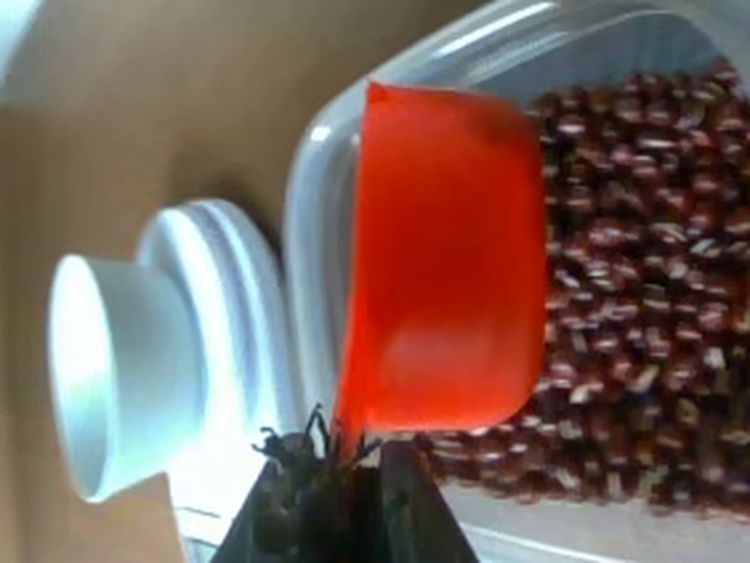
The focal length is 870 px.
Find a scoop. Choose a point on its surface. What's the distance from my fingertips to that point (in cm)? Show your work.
Where the fingertips would meet: pixel (360, 484), depth ~ 9.5 cm
Scoop: pixel (450, 245), depth ~ 12.2 cm
Forward = object depth - fingertip depth = 12.2 - 9.5 = 2.7 cm
Right of the fingertips ~ 1.3 cm
Down from the fingertips ~ -2.4 cm
Straight-line distance = sqrt(forward**2 + right**2 + down**2) = sqrt(2.7**2 + 1.3**2 + (-2.4)**2) = 3.8 cm
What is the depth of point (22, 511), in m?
1.059
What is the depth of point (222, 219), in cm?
42.7
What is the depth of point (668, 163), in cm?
16.7
